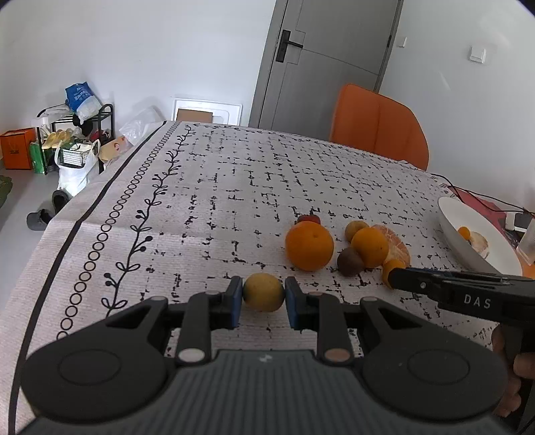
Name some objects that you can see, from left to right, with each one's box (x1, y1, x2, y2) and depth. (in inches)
1. black metal rack: [37, 103, 115, 174]; 53.2 in
2. black shoe: [52, 190, 69, 214]; 45.4 in
3. white plastic bag: [55, 139, 100, 197]; 46.9 in
4. blue plastic bag: [65, 82, 102, 123]; 45.2 in
5. white plastic bag: [76, 95, 102, 123]; 47.8 in
6. white plastic bag: [119, 106, 164, 146]; 52.2 in
7. brown cardboard box: [176, 109, 213, 123]; 58.9 in
8. orange fruit: [285, 221, 334, 271]; 7.7 in
9. red fruit: [297, 214, 321, 225]; 9.6 in
10. orange chair: [330, 84, 429, 170]; 29.7 in
11. dark brown round fruit: [337, 247, 364, 277]; 8.2 in
12. orange fruit: [351, 227, 389, 268]; 8.4 in
13. orange fruit: [373, 225, 411, 267]; 9.3 in
14. orange fruit: [382, 259, 406, 289]; 8.5 in
15. orange fruit: [457, 226, 471, 241]; 12.0 in

